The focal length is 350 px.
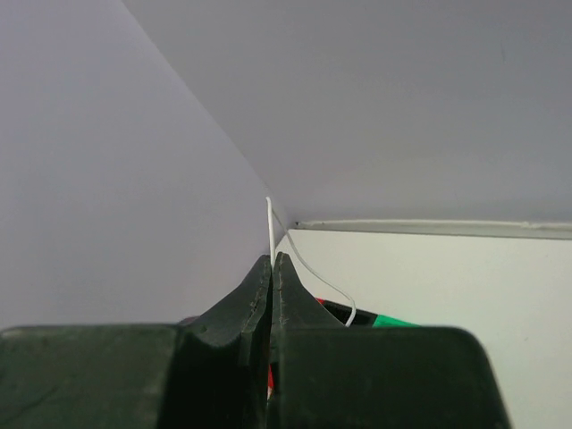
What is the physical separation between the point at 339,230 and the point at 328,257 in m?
0.11

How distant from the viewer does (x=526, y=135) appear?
1.730ft

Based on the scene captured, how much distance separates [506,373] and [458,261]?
8.80 inches

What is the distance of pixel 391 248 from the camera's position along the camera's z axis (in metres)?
0.78

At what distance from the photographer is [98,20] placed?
70.2 cm

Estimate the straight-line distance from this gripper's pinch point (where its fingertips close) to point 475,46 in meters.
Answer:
0.49

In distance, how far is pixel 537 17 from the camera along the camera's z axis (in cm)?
41.6

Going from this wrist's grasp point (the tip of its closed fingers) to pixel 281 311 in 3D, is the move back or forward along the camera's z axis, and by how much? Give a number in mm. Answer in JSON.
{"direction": "back", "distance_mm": 63}

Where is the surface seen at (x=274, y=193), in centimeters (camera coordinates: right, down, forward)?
(-3.7, -6.8, 102.6)

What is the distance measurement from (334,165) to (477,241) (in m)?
0.33

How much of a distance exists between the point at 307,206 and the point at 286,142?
0.22 metres

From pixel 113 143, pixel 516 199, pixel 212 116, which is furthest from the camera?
pixel 212 116

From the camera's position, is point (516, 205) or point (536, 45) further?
point (516, 205)

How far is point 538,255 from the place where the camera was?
22.94 inches

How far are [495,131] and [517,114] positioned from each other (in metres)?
0.04

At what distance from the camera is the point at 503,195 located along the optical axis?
0.63m

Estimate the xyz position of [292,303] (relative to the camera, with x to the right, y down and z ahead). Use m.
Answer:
(0.001, 0.022, 0.091)

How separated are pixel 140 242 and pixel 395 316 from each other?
552 mm

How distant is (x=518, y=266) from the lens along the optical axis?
58.7cm

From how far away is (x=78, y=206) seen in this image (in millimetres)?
690

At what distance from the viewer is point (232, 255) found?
0.94 metres

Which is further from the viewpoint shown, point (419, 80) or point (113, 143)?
point (113, 143)

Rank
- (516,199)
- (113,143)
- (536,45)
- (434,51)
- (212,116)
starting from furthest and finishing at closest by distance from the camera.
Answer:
(212,116), (113,143), (516,199), (434,51), (536,45)

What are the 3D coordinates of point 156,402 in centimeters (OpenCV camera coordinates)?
(-1.1, 1.6, 3.0)

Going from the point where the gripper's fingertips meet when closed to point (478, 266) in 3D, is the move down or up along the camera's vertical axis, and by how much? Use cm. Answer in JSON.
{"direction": "down", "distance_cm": 7.0}

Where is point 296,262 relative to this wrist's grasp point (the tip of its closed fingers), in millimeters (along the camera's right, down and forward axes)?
(28, 100, 784)

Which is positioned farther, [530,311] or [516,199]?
[516,199]
